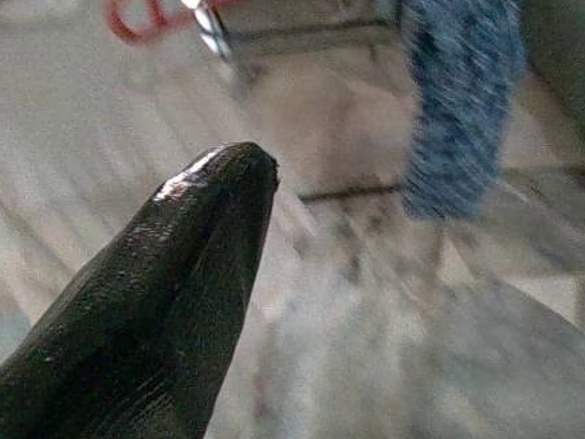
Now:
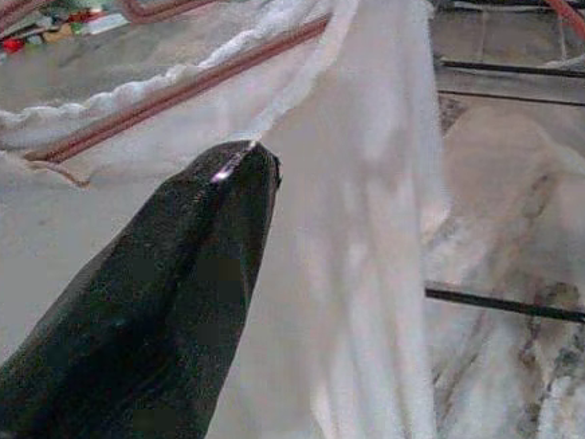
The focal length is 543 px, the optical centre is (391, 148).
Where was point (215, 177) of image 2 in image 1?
on the gripper
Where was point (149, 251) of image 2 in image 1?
on the gripper
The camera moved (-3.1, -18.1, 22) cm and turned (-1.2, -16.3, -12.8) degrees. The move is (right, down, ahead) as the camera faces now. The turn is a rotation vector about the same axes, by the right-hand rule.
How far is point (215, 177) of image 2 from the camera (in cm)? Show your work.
In image 1: it moves with the camera, so can't triangulate
Depth by eye ≈ 8.0 cm
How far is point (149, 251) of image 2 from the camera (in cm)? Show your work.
In image 1: it moves with the camera, so can't triangulate
Depth by eye ≈ 6.5 cm
